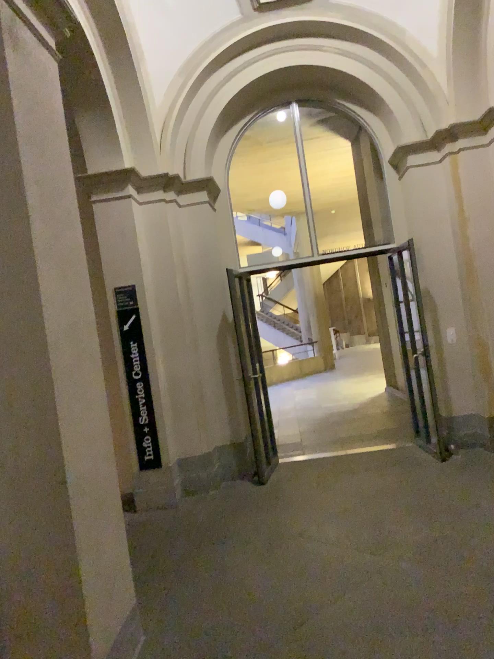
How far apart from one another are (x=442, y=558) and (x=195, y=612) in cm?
146

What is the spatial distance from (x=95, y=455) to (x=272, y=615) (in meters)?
1.33

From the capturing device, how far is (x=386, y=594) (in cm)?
287

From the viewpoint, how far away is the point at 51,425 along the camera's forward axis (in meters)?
2.00

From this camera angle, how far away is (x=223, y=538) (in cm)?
400

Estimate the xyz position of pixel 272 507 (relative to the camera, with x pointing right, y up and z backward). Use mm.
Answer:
(224, -1538, -4551)

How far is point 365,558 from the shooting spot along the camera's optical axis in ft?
10.9

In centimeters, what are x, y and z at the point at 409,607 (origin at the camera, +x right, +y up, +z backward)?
(81, -142, -272)

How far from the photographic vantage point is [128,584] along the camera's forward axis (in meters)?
2.46

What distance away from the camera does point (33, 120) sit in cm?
223

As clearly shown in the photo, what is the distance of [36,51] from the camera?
234 cm

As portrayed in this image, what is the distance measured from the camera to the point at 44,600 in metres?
2.00

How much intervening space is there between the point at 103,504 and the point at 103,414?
415 mm

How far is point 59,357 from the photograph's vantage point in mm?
2072

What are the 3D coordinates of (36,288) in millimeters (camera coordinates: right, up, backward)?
(-780, 126, -2031)

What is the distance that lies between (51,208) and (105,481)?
1.16 meters
